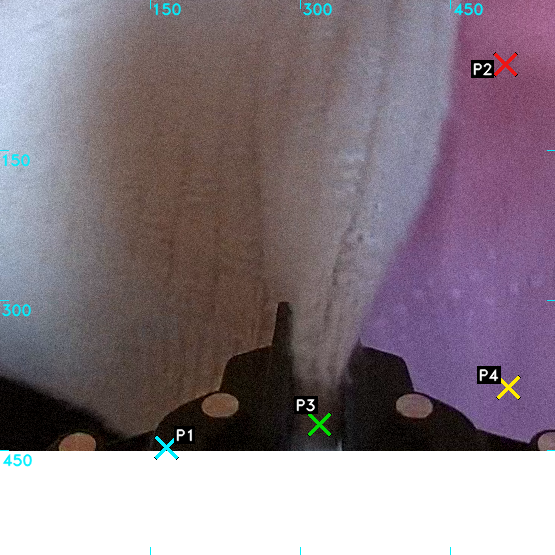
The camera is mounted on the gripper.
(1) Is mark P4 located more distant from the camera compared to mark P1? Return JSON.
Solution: {"answer": true}
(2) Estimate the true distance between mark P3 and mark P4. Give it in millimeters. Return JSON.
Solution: {"answer_mm": 72}
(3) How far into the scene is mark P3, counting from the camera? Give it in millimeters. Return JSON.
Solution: {"answer_mm": 94}
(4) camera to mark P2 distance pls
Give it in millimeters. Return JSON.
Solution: {"answer_mm": 151}
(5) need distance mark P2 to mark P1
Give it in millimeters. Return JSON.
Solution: {"answer_mm": 165}
